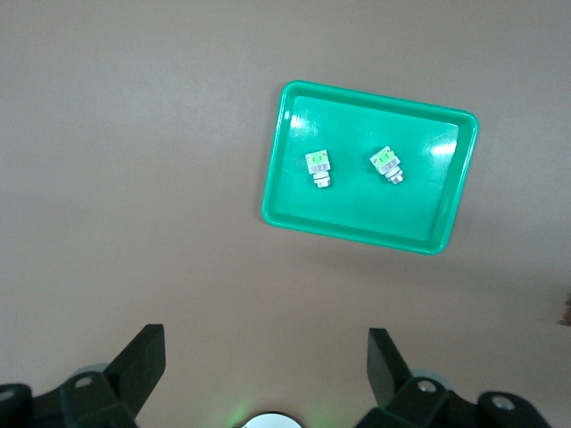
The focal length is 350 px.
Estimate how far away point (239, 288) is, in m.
0.675
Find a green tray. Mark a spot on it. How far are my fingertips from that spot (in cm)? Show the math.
Where the fingertips would meet: pixel (266, 348), depth ~ 16.4 cm
Green tray: pixel (409, 214), depth ~ 63.1 cm
Forward = object depth - fingertip depth = 63.1 - 16.4 = 46.7 cm
Right of the fingertips ~ 23.1 cm
Down from the fingertips ~ -6.8 cm
Distance = sqrt(forward**2 + right**2 + down**2) = sqrt(46.7**2 + 23.1**2 + (-6.8)**2) = 52.5 cm
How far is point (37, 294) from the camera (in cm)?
69.6
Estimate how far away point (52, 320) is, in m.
0.706
